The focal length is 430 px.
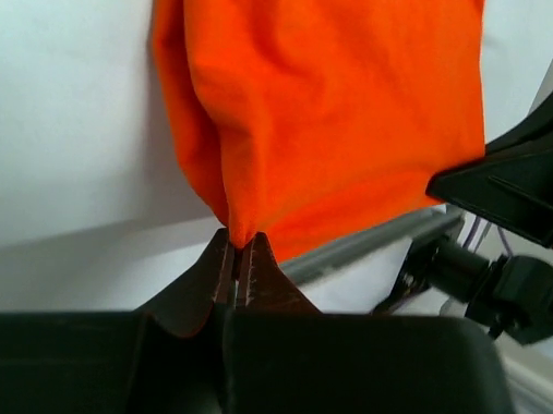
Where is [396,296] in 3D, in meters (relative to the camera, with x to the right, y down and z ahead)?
(0.132, 0.099, 0.481)

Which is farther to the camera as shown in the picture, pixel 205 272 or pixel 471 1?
pixel 471 1

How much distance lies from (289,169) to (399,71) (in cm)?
9.3

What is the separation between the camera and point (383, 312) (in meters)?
0.461

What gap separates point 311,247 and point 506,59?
36.1 centimetres

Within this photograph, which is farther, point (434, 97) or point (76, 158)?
point (434, 97)

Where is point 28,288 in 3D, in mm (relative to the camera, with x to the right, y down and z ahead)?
(-84, 27, 141)

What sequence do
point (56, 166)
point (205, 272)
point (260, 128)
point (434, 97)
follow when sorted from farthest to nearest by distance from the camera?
1. point (434, 97)
2. point (260, 128)
3. point (56, 166)
4. point (205, 272)

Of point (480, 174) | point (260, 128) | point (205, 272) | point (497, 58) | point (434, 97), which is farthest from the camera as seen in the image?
point (497, 58)

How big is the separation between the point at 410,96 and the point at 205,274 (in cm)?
17.2

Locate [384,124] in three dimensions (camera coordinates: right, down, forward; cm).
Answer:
(5.5, -4.2, 21.8)

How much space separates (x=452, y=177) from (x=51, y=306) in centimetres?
23.5

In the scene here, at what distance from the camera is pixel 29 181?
12.5 cm

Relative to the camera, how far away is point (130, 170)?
0.151m

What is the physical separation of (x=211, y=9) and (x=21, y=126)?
0.070 metres

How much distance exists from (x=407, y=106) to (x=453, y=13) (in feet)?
0.230

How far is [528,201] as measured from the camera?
27.9cm

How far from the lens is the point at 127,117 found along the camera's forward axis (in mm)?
140

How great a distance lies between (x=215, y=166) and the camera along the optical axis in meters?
0.159

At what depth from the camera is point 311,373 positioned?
0.104 ft

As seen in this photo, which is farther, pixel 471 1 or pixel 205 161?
pixel 471 1

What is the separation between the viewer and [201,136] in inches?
6.11

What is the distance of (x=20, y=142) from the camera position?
118mm
